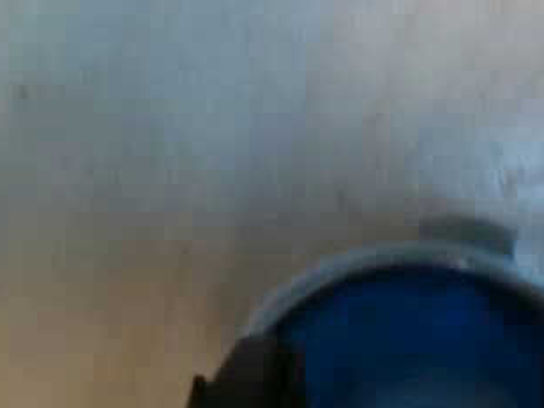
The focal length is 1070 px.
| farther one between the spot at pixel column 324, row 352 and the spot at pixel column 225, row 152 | the spot at pixel column 225, row 152 |
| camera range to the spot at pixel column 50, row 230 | 18.5 cm |
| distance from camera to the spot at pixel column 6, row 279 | 18.5 cm |
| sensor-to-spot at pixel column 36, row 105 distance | 18.5 cm |
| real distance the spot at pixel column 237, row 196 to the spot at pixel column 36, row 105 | 3.7 cm |
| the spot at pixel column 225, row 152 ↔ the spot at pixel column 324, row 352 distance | 5.6 cm |
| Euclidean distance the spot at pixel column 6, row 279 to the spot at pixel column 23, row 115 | 2.8 cm |
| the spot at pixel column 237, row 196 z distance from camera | 18.2 cm |
